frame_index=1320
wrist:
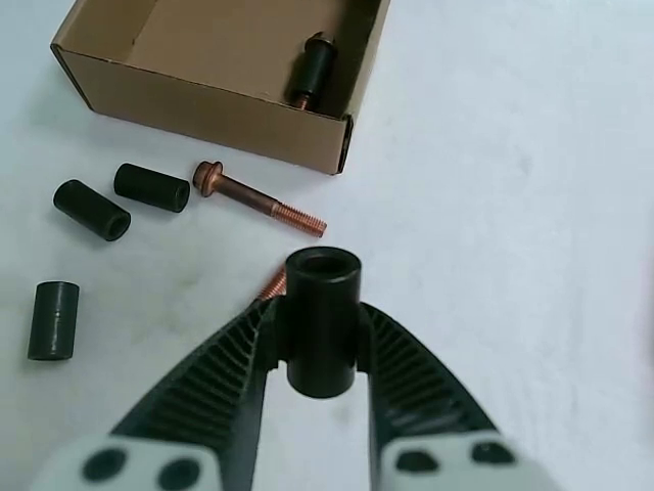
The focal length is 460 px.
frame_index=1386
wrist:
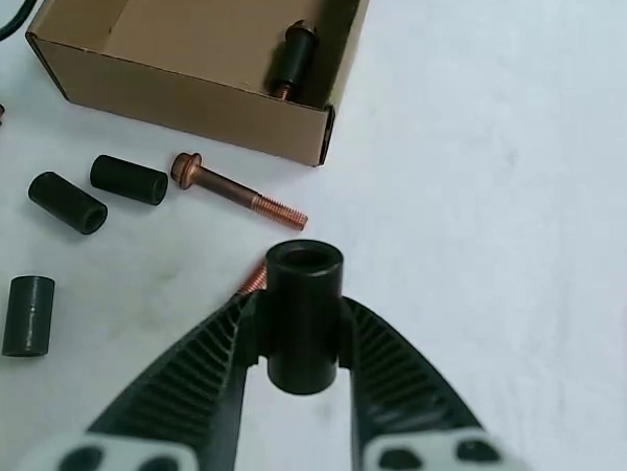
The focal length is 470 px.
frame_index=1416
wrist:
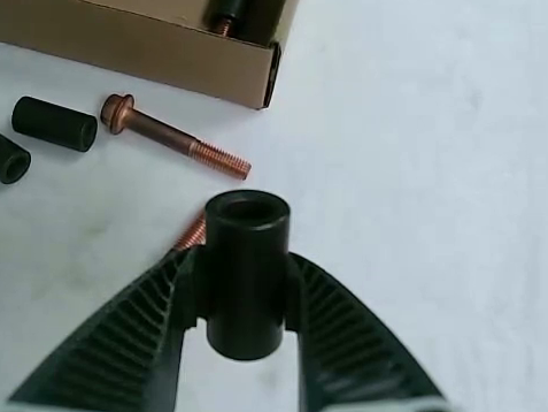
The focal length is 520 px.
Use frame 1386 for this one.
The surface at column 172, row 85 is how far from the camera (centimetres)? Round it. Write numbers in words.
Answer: twenty-three centimetres
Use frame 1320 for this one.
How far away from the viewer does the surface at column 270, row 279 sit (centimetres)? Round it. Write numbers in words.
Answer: twenty-four centimetres
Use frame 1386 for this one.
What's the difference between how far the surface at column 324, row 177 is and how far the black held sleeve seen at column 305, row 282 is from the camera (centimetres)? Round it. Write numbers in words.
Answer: fifteen centimetres
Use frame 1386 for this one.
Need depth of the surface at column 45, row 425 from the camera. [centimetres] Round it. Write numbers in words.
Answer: twenty-one centimetres
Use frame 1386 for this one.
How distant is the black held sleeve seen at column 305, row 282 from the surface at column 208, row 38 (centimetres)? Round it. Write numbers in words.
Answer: twenty-three centimetres
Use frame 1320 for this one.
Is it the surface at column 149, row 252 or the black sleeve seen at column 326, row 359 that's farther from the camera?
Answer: the surface at column 149, row 252
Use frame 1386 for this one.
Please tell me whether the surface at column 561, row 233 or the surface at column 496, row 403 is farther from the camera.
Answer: the surface at column 561, row 233
